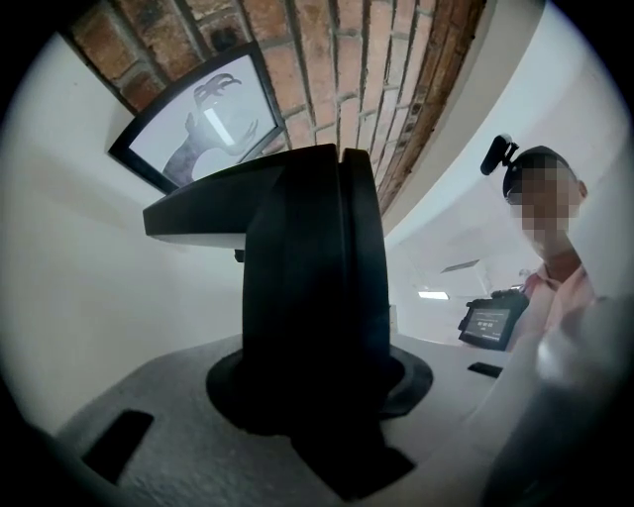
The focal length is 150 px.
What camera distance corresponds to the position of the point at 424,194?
55.1cm

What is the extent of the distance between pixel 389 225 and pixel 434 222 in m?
2.001

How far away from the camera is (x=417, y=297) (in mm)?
3397

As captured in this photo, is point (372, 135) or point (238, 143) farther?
point (372, 135)

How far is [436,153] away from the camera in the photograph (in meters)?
0.393

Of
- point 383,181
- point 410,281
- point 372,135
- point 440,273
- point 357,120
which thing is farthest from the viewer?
point 410,281

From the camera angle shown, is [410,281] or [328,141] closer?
[328,141]

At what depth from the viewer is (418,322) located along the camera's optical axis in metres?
3.650

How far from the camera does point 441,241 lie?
2206 millimetres

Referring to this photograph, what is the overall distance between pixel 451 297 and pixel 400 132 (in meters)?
3.375

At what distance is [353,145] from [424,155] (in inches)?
14.26

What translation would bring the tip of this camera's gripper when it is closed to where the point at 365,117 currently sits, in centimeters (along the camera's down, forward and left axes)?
(-36.2, 15.7, -10.0)

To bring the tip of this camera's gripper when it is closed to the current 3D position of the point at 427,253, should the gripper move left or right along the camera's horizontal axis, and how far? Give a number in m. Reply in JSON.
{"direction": "right", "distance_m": 2.202}

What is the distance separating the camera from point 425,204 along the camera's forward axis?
687mm

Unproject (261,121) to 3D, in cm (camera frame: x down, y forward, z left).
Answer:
(-19.4, 17.3, 8.5)

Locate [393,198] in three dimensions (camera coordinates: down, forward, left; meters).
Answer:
(-0.325, 0.837, -0.468)

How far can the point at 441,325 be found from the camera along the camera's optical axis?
2.809 metres

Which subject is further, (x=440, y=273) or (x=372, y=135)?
(x=440, y=273)

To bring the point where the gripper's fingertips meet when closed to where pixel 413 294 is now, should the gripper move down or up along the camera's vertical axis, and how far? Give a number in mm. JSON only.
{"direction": "down", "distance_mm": 1114}

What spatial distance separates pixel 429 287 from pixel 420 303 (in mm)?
720

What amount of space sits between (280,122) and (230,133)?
0.095 m

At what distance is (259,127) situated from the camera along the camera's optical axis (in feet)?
0.584

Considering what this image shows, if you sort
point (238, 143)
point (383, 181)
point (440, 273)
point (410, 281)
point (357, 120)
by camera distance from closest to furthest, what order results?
1. point (238, 143)
2. point (357, 120)
3. point (383, 181)
4. point (440, 273)
5. point (410, 281)

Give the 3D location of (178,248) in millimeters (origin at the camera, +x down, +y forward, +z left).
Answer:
(-4, 144, 171)

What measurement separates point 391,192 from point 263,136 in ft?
2.459

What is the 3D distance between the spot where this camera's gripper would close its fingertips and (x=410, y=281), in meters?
4.163

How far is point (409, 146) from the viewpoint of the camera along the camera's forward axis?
0.423 metres
